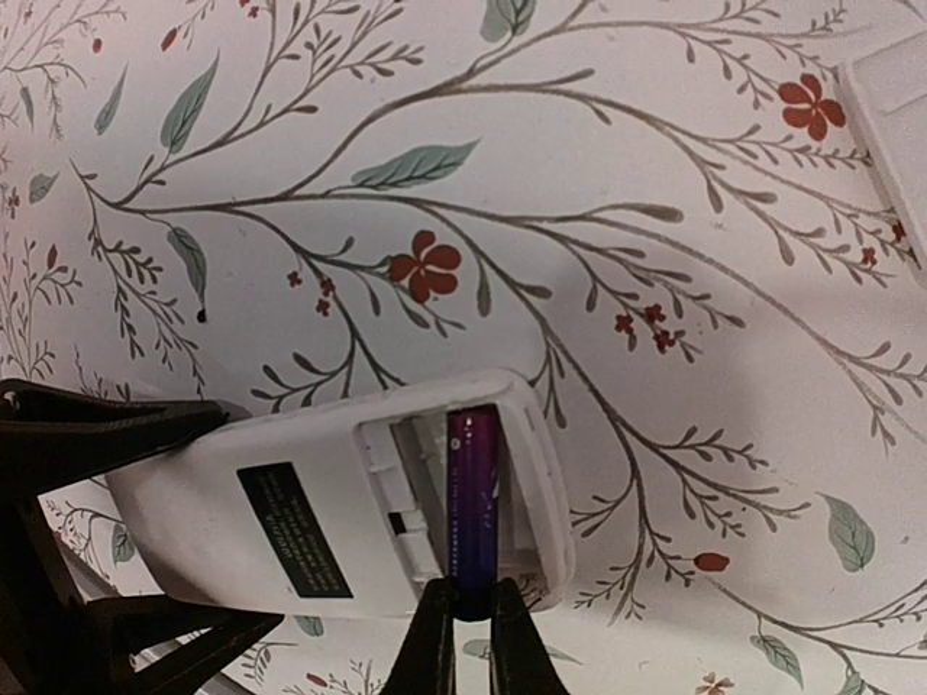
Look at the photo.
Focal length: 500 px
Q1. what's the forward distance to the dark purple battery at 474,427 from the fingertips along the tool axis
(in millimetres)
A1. 12 mm

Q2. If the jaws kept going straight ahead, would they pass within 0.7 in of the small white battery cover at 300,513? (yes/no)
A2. no

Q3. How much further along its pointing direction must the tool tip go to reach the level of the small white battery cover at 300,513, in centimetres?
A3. 1.3 cm

